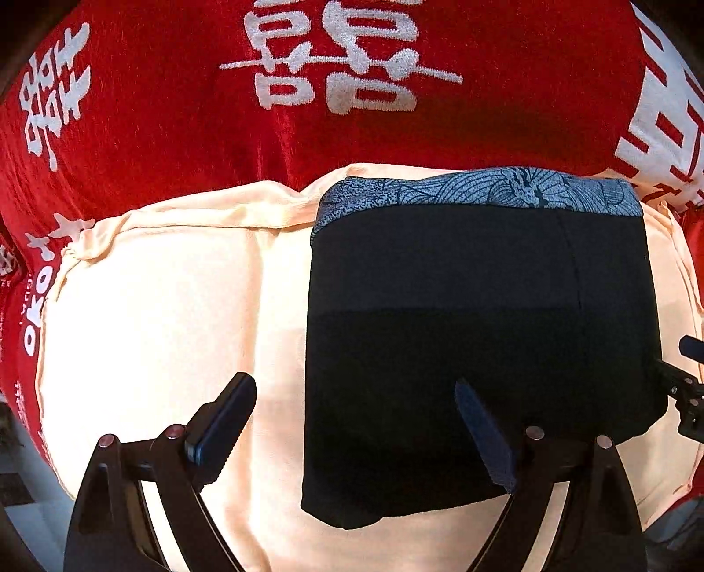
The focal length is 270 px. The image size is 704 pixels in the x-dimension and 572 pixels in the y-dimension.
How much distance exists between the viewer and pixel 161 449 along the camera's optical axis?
6.0cm

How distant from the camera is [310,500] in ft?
0.56

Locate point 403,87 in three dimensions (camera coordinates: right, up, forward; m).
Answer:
(0.052, 0.223, 0.220)

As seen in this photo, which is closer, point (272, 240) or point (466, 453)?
point (466, 453)

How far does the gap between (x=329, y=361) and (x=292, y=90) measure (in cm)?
28.1

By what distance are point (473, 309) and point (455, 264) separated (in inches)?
1.48

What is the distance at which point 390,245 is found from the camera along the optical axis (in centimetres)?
21.1

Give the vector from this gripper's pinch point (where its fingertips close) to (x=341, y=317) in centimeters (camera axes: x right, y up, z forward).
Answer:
(-0.9, 2.0, 7.0)

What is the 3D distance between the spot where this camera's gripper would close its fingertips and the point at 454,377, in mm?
87

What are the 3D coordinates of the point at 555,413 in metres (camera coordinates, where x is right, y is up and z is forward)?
(0.158, -0.091, 0.154)

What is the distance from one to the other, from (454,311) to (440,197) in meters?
0.10

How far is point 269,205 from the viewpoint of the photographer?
33.6cm

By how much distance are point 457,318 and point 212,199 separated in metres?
0.36

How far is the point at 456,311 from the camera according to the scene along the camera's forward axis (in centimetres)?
19.1

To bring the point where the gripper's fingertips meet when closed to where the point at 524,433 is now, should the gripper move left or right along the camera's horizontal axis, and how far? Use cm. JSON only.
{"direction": "right", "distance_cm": 5.8}

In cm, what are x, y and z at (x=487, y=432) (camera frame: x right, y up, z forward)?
(5.0, -5.0, 8.3)

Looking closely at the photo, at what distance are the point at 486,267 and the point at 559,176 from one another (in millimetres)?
163

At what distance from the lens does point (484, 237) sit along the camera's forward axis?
20.5 centimetres

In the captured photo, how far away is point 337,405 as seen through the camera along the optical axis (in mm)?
183

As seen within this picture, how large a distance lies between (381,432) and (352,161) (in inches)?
12.35

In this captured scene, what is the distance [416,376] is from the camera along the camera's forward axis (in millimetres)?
181

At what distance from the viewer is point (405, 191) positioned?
8.65 inches

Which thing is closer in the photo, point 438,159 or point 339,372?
point 339,372

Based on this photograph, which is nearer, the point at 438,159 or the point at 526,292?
the point at 526,292

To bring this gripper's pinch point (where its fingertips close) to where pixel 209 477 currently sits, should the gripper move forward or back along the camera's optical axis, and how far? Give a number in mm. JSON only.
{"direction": "back", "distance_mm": 63}
